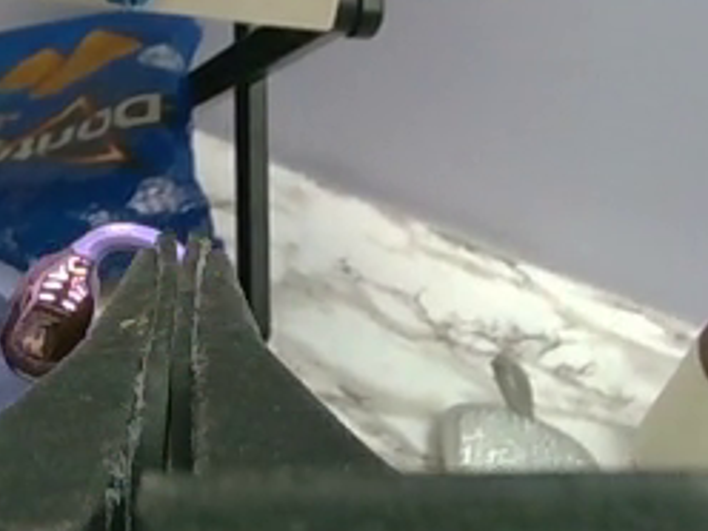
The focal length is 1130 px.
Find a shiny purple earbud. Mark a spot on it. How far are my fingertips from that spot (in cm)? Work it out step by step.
Where the fingertips would meet: at (184, 283), depth ≈ 14.9 cm
Shiny purple earbud: at (55, 301), depth ≈ 14.9 cm
Forward = object depth - fingertip depth = 14.9 - 14.9 = 0.0 cm
Right of the fingertips ≈ -1.7 cm
Down from the fingertips ≈ 0.2 cm
Straight-line distance = √(forward² + right² + down²) = √(0.0² + (-1.7)² + 0.2²) = 1.7 cm
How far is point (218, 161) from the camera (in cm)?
79.0
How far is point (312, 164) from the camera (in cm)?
81.7
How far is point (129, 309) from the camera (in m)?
0.12
